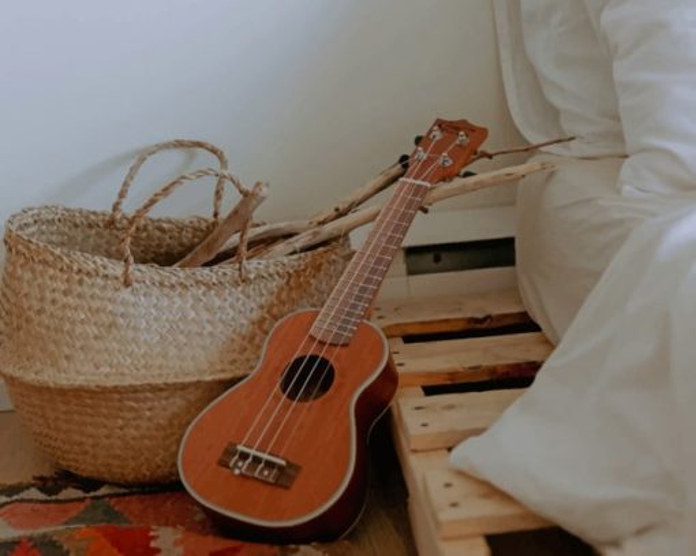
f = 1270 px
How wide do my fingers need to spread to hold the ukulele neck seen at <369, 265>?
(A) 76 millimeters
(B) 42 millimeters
(B) 42 millimeters
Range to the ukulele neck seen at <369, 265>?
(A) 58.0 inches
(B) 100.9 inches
(A) 58.0 inches
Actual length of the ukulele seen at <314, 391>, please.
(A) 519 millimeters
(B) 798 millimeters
(A) 519 millimeters
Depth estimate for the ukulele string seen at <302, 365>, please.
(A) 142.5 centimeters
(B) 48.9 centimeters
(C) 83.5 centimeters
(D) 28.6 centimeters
(A) 142.5 centimeters
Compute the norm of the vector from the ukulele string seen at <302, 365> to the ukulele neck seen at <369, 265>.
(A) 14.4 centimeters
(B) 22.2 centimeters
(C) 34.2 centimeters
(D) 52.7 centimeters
(A) 14.4 centimeters
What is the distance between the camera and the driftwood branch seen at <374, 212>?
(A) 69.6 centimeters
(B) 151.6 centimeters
(B) 151.6 centimeters
